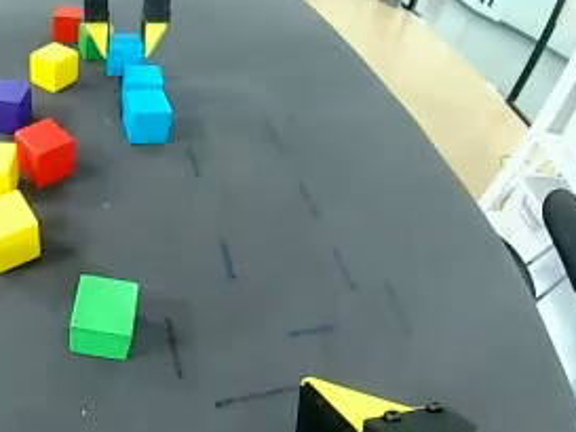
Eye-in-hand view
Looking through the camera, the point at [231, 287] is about 27 centimeters away.
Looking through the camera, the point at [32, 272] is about 22 centimeters away.
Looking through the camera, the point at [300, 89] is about 47 centimeters away.
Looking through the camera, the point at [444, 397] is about 27 centimeters away.
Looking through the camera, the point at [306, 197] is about 35 centimeters away.
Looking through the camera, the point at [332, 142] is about 41 centimeters away.
